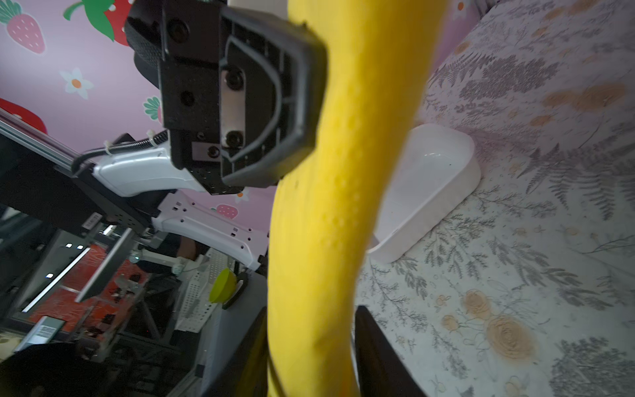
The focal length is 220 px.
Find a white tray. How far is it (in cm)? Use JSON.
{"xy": [437, 172], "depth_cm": 41.3}
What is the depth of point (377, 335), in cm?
7.5
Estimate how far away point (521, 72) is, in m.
0.400
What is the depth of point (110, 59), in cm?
51.6
